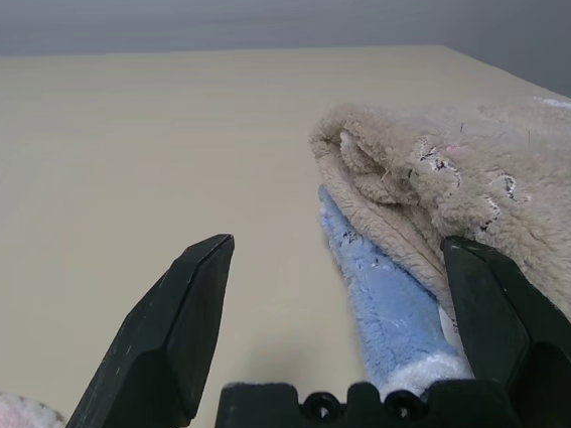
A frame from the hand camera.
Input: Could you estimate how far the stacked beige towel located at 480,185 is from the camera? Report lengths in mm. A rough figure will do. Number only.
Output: 120
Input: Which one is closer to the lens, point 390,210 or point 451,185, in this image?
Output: point 451,185
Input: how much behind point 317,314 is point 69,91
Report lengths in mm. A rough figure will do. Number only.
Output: 423
